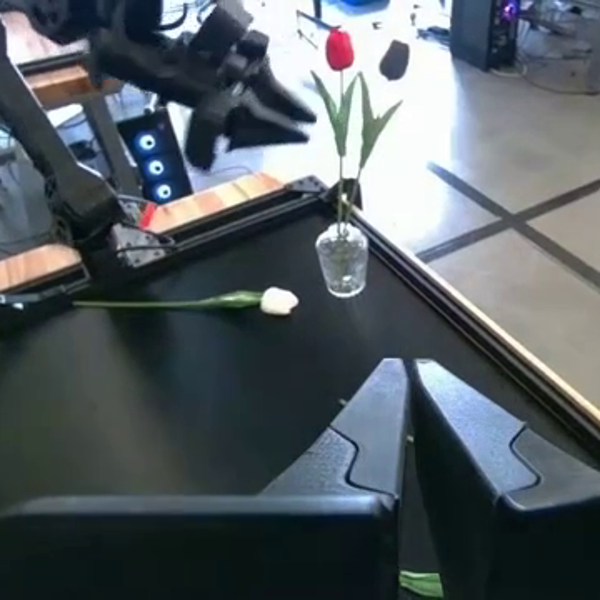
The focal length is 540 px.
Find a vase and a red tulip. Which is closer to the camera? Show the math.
Vase: pixel (342, 247), depth: about 71.7 cm
Red tulip: pixel (339, 42), depth: about 62.7 cm
Depths: 62.7 < 71.7
Answer: red tulip
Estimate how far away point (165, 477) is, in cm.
56.5
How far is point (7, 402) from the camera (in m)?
0.651
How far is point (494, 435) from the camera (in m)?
0.072
